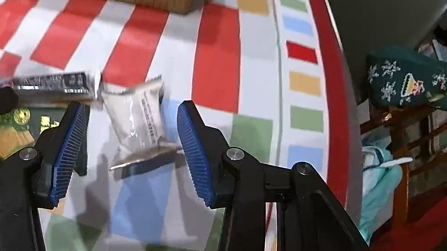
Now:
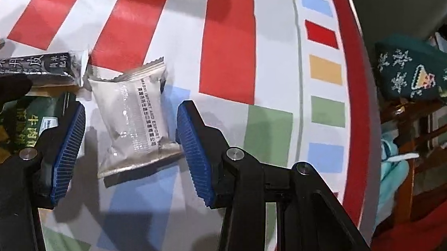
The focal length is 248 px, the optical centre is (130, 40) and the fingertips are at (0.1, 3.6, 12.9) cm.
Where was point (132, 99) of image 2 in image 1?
[136, 108]
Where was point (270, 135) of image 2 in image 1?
[253, 139]
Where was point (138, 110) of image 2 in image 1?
[141, 116]
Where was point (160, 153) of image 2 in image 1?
[159, 149]
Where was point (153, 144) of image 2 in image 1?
[153, 142]
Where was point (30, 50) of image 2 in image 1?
[51, 70]
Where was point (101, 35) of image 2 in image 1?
[110, 57]
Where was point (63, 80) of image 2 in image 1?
[80, 94]
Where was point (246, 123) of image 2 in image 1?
[231, 129]
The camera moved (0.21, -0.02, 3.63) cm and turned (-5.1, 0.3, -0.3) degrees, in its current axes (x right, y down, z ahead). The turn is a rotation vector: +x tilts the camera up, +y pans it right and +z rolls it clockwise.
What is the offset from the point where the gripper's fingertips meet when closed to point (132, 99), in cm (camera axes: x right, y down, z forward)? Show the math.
In image 1: (136, 108)
Lens distortion: too large to triangulate
Depth ~ 12.3 cm
Right of the camera = (x - centre x) * depth / focal length = (132 - 130) * 12.3 / 248 = 0.1 cm
Down from the camera = (y - centre y) * depth / focal length = (99 - 40) * 12.3 / 248 = 2.9 cm
From the fingertips = (right, down, depth) - fingertips = (0.1, 2.9, 12.3) - (0.1, 3.6, 12.9) = (0.0, -0.7, -0.6) cm
Is that point where the fingertips would close? yes
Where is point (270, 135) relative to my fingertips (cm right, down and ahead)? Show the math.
In image 1: (253, 139)
Lens distortion: too large to triangulate
Depth ~ 13.6 cm
Right of the camera ~ 9.3 cm
Down from the camera ~ 6.3 cm
From the fingertips = (right, down, depth) - fingertips = (9.3, 6.3, 13.6) - (0.1, 3.6, 12.9) = (9.2, 2.7, 0.7) cm
Is that point where the fingertips would close? no
